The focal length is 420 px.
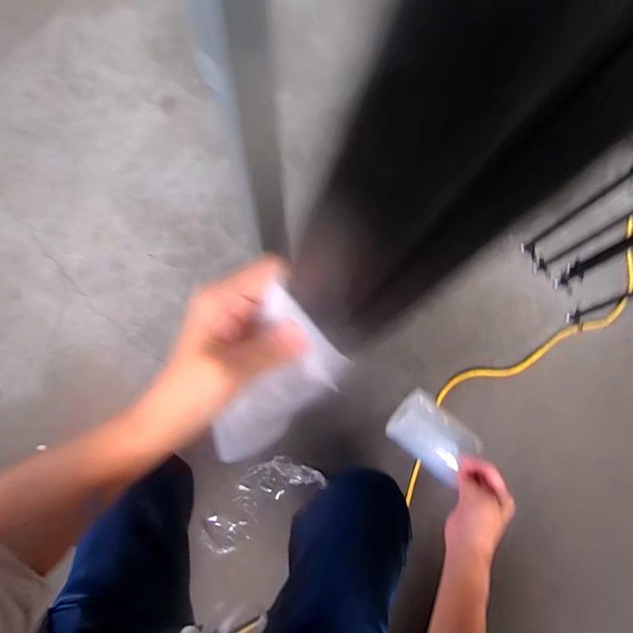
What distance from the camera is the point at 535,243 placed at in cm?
59.8

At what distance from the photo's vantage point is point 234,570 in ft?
2.820

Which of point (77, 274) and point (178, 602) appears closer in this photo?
point (178, 602)

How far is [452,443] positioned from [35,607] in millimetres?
422

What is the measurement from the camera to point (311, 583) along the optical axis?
1.711ft

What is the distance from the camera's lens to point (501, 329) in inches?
40.69

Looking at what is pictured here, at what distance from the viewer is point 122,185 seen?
1.110 m

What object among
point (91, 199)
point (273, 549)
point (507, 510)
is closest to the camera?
point (507, 510)

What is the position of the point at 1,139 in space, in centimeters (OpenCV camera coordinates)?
(-85.5, -48.1, 115.4)

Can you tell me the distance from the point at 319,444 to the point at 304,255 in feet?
1.520

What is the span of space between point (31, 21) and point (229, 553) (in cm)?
155.2

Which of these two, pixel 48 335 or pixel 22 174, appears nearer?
pixel 48 335

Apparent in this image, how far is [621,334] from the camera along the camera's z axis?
3.408 ft

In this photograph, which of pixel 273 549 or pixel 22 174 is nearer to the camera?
pixel 273 549

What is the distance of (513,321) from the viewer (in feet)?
3.405

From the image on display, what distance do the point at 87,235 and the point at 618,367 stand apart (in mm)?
1355

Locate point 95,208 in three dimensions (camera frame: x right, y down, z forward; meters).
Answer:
(-0.568, -0.277, 1.089)

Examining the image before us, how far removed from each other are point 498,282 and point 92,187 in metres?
1.059

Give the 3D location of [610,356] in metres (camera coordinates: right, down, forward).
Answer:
(0.725, 0.099, 1.048)

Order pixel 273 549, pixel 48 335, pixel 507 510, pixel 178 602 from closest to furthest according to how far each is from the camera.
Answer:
pixel 507 510 < pixel 178 602 < pixel 273 549 < pixel 48 335

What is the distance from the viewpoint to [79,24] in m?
1.275

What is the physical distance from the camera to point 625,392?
1034 mm

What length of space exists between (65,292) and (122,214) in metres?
0.238
